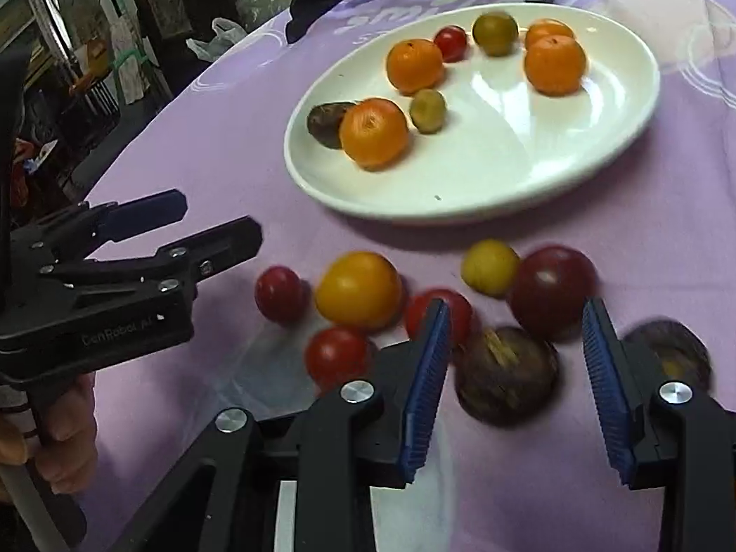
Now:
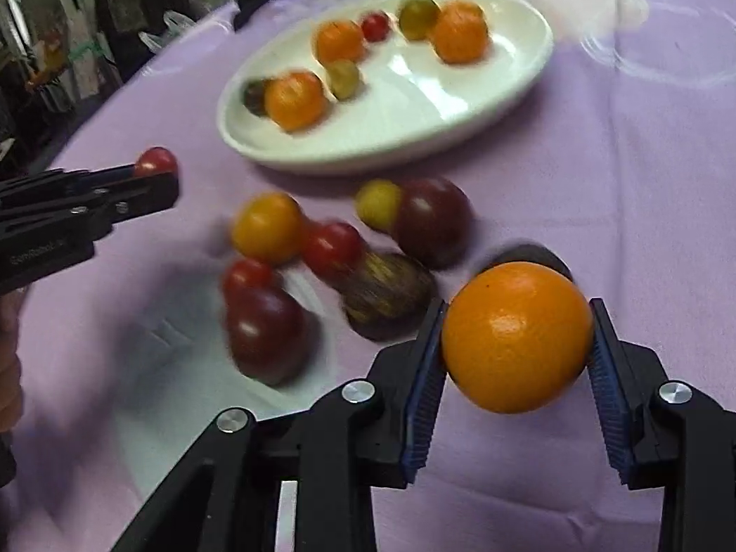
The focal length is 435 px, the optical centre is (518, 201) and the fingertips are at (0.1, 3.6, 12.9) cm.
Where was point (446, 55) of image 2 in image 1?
[542, 86]
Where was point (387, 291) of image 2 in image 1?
[514, 380]
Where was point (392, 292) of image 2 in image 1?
[519, 381]
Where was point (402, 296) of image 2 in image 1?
[530, 385]
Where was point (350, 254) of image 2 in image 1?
[461, 330]
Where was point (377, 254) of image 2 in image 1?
[495, 331]
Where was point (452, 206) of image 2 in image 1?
[578, 276]
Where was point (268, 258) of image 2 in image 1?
[360, 327]
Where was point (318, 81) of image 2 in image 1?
[399, 112]
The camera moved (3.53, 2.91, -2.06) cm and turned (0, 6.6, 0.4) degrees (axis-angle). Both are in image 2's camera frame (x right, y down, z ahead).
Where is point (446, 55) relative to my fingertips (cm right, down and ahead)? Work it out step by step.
In image 1: (542, 86)
Lens distortion: too large to triangulate
Depth ≈ 31.1 cm
Right of the camera ≈ -5.4 cm
Down from the camera ≈ -11.0 cm
Offset = (right, down, depth) − fingertips = (-5.4, -11.0, 31.1) − (0.1, 3.6, 12.9) = (-5.5, -14.6, 18.2) cm
If I closed now, would that point be between the fingertips? no
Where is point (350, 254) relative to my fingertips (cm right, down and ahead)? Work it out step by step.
In image 1: (461, 330)
Lens distortion: small
With the camera's turn undone = (461, 330) rotated by (0, -6.6, -0.4) degrees = (410, 333)
Disparity in y = 333 − 254 = 79 px
Pixels from centre = 333 − 201 = 132 px
Depth = (focal length × move down − pixels from centre × move ahead) / disparity = (435 × 2.91 − 132 × (-2.06)) / 79 = (1265.85 − (-271.92)) / 79 = 1537.77 / 79 = 19.5 cm
Right of the camera ≈ -8.0 cm
Down from the camera ≈ 2.5 cm
Offset = (right, down, depth) − fingertips = (-8.0, 2.5, 19.5) − (0.1, 3.6, 12.9) = (-8.1, -1.1, 6.6) cm
If I closed now, would that point be between the fingertips? no
